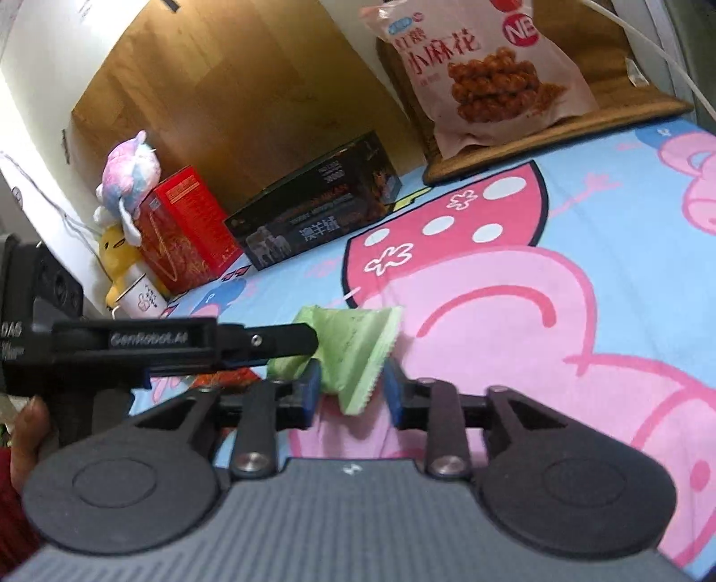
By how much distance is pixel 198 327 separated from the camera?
0.14 meters

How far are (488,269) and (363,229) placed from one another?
0.19 meters

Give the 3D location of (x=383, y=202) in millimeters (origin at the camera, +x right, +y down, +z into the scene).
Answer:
(38, -93, 353)

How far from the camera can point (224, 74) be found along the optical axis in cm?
43.7

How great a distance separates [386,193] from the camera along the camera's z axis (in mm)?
371

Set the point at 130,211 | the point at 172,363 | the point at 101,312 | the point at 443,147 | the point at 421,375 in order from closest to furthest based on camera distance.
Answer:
the point at 172,363 < the point at 421,375 < the point at 443,147 < the point at 130,211 < the point at 101,312

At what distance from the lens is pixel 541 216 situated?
19.6 centimetres

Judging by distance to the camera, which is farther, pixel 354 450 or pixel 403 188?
pixel 403 188

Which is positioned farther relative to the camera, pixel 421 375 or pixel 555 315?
pixel 421 375

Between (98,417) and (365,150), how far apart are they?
348mm

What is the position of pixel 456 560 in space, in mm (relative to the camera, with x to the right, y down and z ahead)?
(15, 38, 33)

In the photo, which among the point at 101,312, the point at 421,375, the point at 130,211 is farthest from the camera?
the point at 101,312

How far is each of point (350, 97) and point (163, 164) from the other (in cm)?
41.8

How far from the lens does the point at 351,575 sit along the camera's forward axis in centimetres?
3.2

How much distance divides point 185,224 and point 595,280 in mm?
559

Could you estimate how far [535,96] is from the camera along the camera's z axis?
10.85 inches

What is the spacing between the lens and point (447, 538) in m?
0.04

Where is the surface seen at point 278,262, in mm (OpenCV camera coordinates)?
(-91, -34, 432)

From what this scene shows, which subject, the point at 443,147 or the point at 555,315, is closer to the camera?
the point at 555,315

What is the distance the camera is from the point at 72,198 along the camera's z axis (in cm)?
64.2

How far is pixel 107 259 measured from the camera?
0.57 m

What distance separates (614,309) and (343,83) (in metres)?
0.45

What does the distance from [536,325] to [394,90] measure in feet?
1.35
